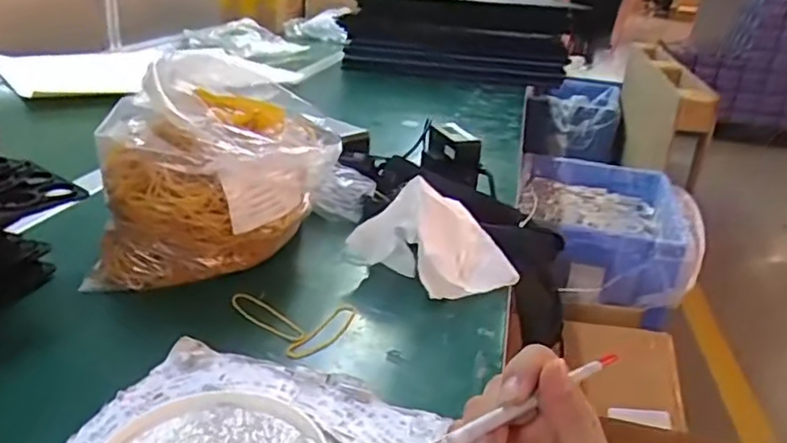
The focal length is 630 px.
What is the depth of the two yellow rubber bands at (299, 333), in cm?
48.9
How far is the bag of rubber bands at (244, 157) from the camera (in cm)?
56.4
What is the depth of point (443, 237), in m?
0.51
